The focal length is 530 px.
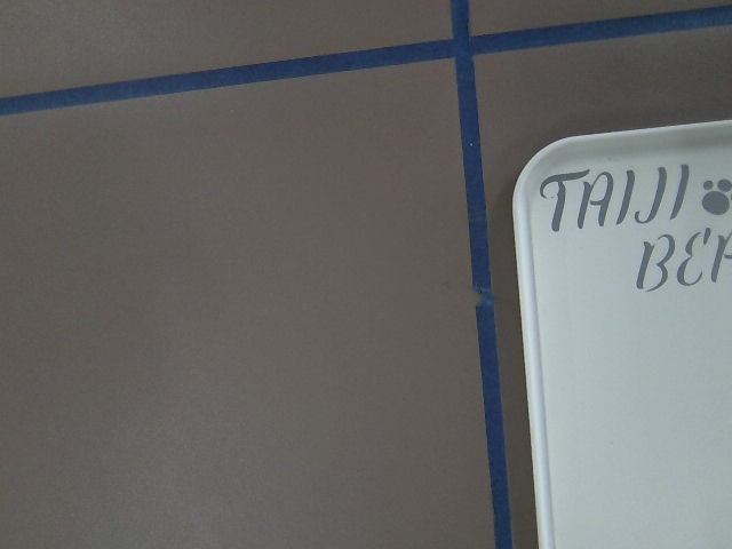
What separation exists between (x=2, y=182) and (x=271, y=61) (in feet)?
0.57

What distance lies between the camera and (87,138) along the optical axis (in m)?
0.31

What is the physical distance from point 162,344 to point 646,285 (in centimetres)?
27.6

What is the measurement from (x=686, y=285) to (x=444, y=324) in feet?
0.43

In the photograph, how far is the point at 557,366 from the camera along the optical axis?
295 mm

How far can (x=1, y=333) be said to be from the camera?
1.056ft

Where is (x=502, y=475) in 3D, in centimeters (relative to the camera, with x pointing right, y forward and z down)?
(7.8, 30.6, 11.4)

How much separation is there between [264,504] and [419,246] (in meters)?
0.18

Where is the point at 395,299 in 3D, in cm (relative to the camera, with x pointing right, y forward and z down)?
(1.6, 30.2, 1.2)

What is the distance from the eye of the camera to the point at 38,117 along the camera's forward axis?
12.10 inches

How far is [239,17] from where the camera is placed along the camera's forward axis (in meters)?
0.29

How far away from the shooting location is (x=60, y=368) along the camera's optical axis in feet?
1.05

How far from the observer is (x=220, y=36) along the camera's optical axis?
295 millimetres

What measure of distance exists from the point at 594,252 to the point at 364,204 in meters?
0.13

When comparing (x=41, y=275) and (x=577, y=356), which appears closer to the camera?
(x=577, y=356)

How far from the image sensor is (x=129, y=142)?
305 millimetres

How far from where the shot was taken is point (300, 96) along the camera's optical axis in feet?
0.97

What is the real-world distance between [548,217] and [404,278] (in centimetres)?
8.5

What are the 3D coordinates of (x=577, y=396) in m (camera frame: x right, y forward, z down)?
(0.117, 0.296, 0.066)
